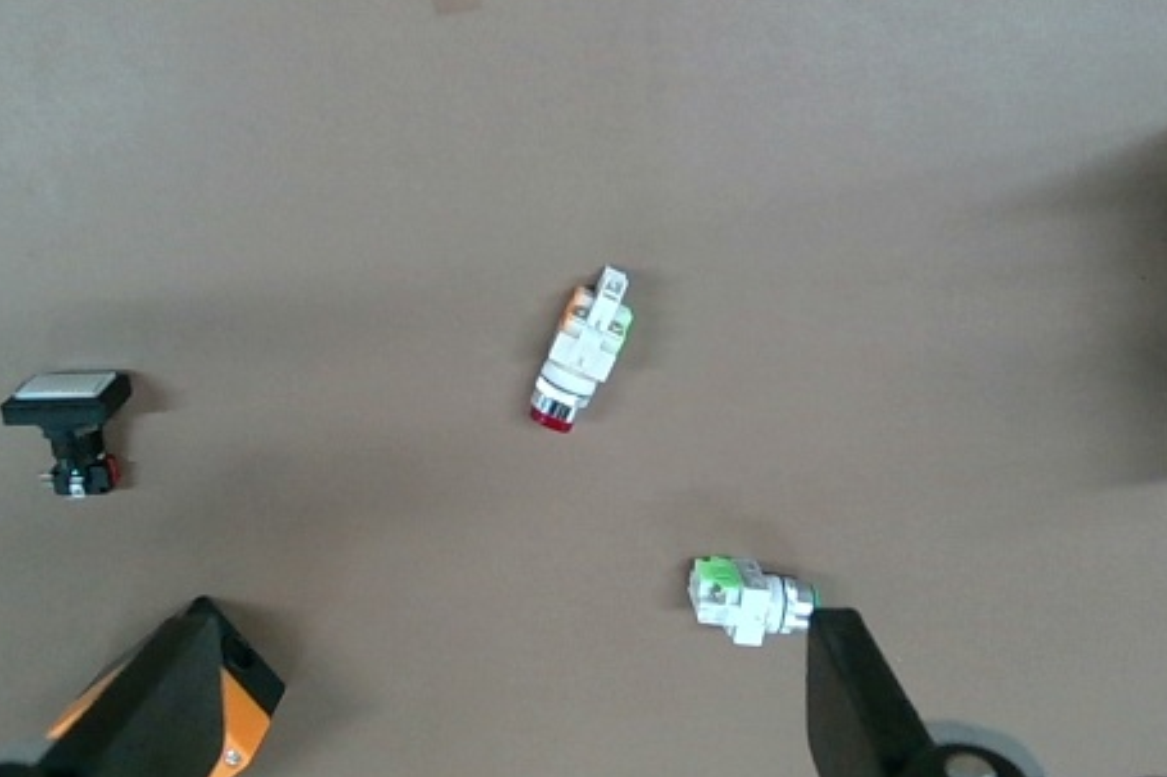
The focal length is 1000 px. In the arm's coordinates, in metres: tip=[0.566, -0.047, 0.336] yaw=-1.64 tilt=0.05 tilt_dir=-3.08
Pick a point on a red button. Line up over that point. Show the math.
Red button: at (580, 355)
Where the gripper would land: (557, 288)
Gap right in the image ≈ 0.011 m
Gap up in the image ≈ -0.026 m
Image right, in the arm's axes = (cos(yaw), sin(yaw)) = (cos(-1.64), sin(-1.64)) = (-0.069, -0.998)
Image up, in the arm's axes = (-sin(yaw), cos(yaw)) = (0.998, -0.069)
Move = gap right · image right + gap up · image up = 0.011 · (-0.069, -0.998) + (-0.026) · (0.998, -0.069) = (-0.027, -0.009) m
Target = tip + move = (0.566, -0.047) + (-0.027, -0.009) = (0.539, -0.056) m
Length of the move = √((-0.027)² + (-0.009)²) = 0.028 m
Lined up already (within 0.02 m)? 0.028 ≥ 0.02, so no
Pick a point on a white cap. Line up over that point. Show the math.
White cap: at (67, 416)
Where the gripper would land: (557, 288)
Gap right in the image ≈ -0.234 m
Gap up in the image ≈ -0.051 m
Image right, in the arm's axes = (cos(yaw), sin(yaw)) = (cos(-1.64), sin(-1.64)) = (-0.069, -0.998)
Image up, in the arm's axes = (-sin(yaw), cos(yaw)) = (0.998, -0.069)
Move = gap right · image right + gap up · image up = -0.234 · (-0.069, -0.998) + (-0.051) · (0.998, -0.069) = (-0.035, 0.237) m
Target = tip + move = (0.566, -0.047) + (-0.035, 0.237) = (0.531, 0.190) m
Length of the move = √((-0.035)² + 0.237²) = 0.240 m
Lined up already (within 0.02 m)? 0.240 ≥ 0.02, so no
